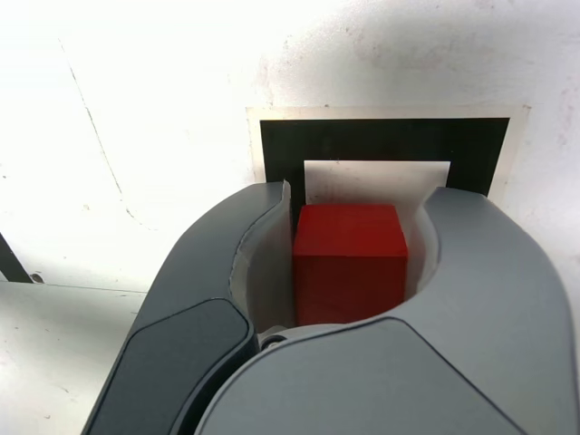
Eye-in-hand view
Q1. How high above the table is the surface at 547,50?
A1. 0.0 inches

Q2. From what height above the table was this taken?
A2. 5.6 inches

